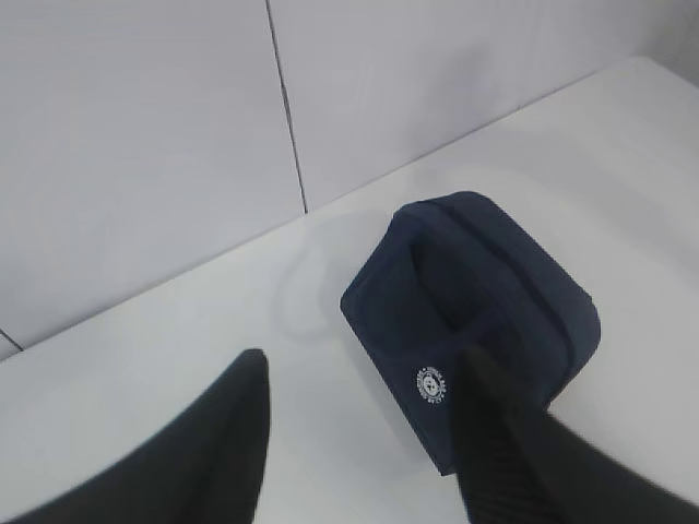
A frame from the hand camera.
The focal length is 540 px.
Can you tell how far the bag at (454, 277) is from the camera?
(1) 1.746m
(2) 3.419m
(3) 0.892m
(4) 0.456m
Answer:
4
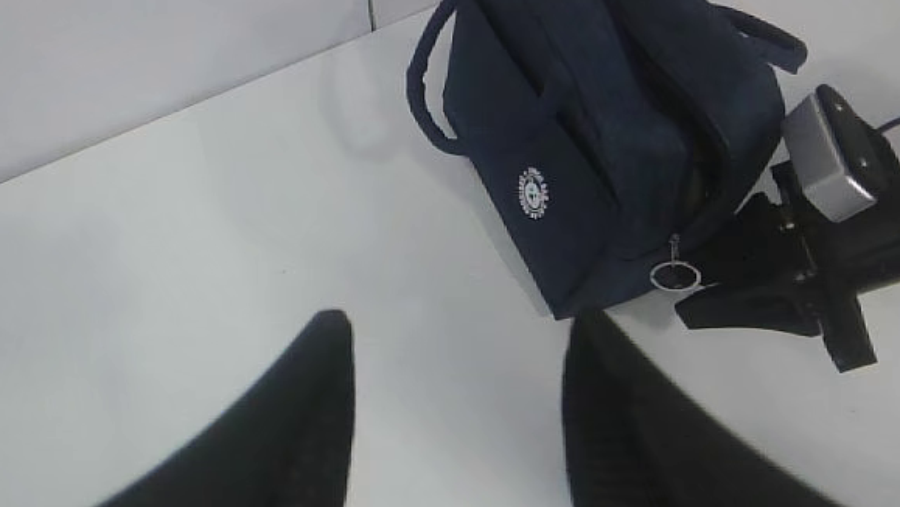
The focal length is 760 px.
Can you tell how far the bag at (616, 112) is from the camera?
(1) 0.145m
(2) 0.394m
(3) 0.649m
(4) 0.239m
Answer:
2
